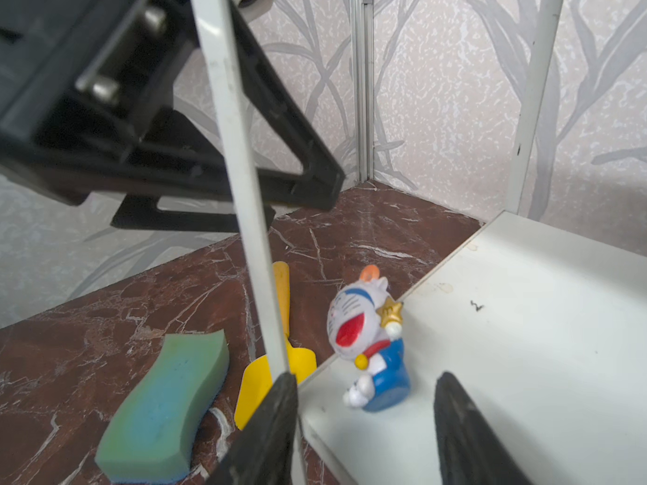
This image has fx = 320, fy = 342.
1. To slide the figurine at (365, 312) toward the green sponge at (144, 452), which way do I push it, left or right, from the camera's view?
Left
2. Which way, leftward or rightward in the camera's view, must the figurine at (365, 312) be slid to knock into the green sponge at (144, 452)?
Leftward
3. Should the photographer's focus distance for the figurine at (365, 312) be set nearer or farther compared with that for the yellow shovel at (303, 359)?
Nearer
4. Suppose a person claims the figurine at (365, 312) is farther from the lens than the green sponge at (144, 452). Is that person right or wrong?
Wrong
